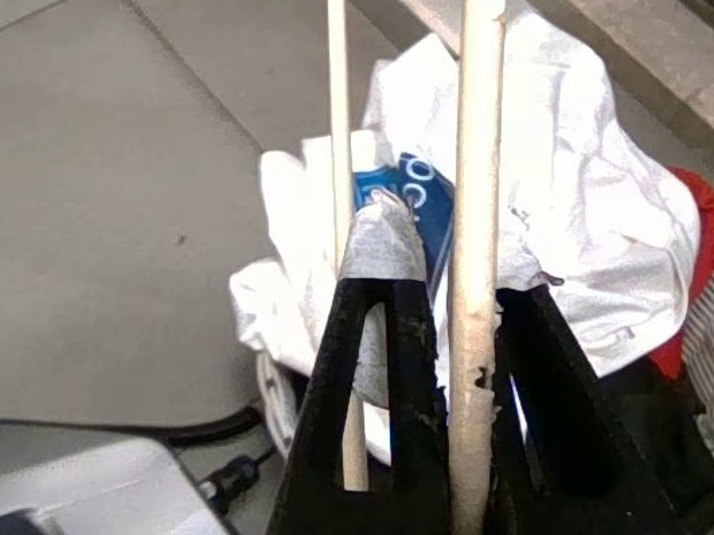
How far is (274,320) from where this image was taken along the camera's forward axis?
0.572m

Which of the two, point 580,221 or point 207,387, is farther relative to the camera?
point 207,387

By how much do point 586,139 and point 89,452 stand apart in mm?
413

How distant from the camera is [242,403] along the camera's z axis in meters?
0.901

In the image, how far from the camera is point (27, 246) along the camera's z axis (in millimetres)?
970

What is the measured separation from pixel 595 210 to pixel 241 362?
46.6cm

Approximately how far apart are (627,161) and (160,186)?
1.912ft

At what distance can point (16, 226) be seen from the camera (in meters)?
0.980

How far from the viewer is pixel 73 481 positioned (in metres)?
0.618

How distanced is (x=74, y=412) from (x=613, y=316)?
1.853ft

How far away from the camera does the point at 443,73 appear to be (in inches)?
22.77

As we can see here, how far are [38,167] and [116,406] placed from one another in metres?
0.313

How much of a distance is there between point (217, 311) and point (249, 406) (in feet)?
0.381

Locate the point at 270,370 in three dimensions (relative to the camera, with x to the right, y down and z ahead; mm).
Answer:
(-57, 68, 584)

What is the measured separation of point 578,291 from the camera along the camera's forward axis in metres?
0.564

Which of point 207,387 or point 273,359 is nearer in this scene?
point 273,359

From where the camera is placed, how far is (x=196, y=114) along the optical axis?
3.514 ft

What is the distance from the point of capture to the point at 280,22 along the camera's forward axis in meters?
1.146

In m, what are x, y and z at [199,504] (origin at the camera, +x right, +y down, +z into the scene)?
(-0.110, 0.166, 0.616)

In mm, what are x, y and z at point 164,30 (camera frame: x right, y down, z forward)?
(-248, -307, 1129)
